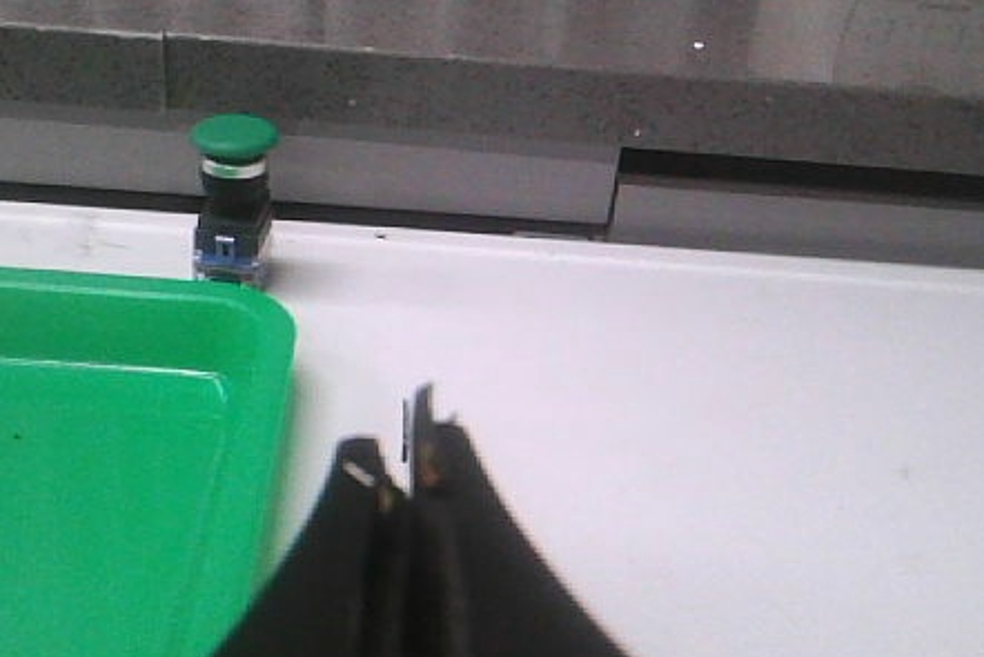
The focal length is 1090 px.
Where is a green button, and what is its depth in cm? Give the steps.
Position in the image: (232, 185)
Edge pixels: (203, 199), (270, 199)
Span in the image = 270 - 203 = 67 px
Physical span ≈ 2.9 cm
Depth = focal length · physical span / span in the image = 1090 · 2.9 / 67 = 47.2 cm
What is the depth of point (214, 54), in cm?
51.5
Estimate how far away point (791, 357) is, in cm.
47.7
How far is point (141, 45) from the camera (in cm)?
51.1
